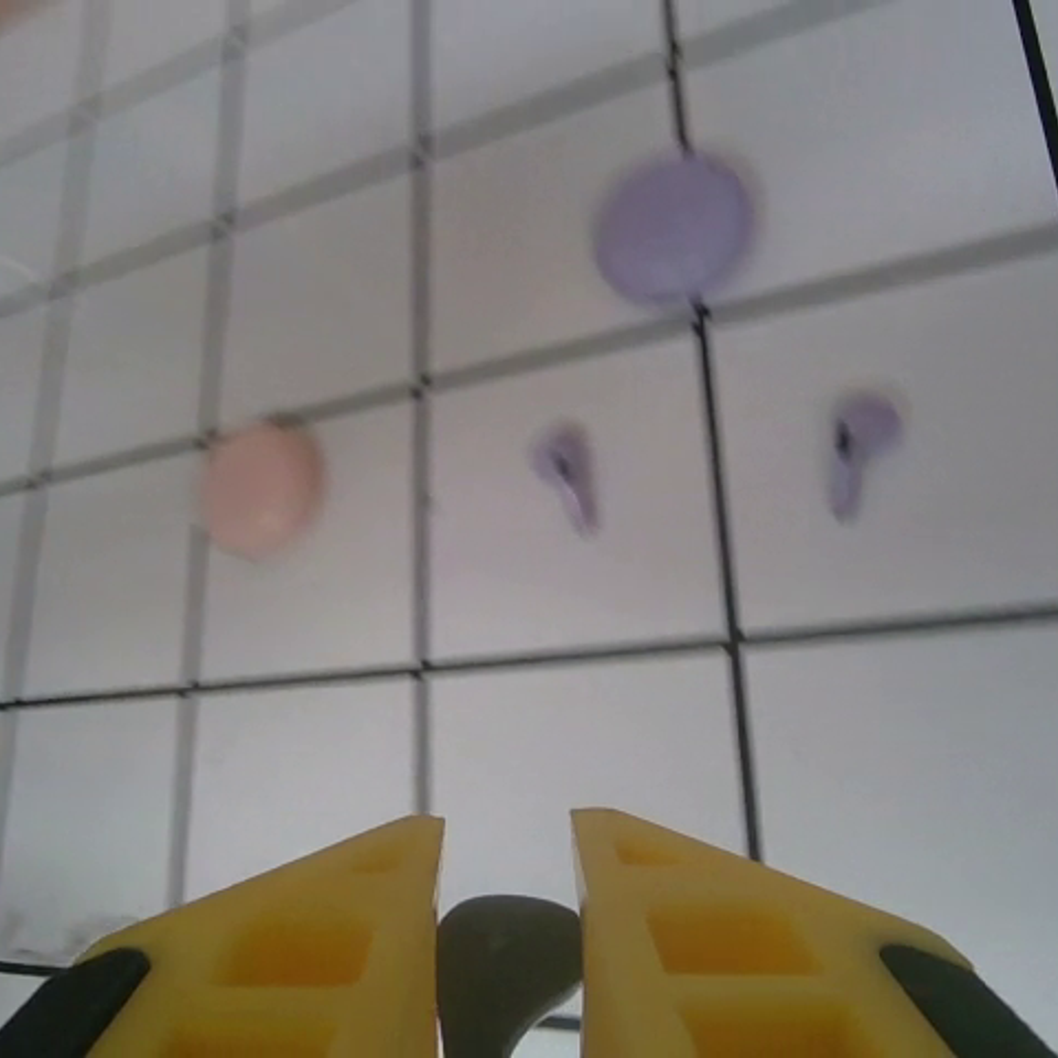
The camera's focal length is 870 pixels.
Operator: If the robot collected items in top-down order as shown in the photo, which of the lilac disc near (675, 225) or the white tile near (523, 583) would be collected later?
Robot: the white tile
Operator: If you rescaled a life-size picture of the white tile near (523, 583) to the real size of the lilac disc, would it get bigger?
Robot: no
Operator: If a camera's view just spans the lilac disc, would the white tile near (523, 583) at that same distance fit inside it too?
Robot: no
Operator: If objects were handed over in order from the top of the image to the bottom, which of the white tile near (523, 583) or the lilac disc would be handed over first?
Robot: the lilac disc
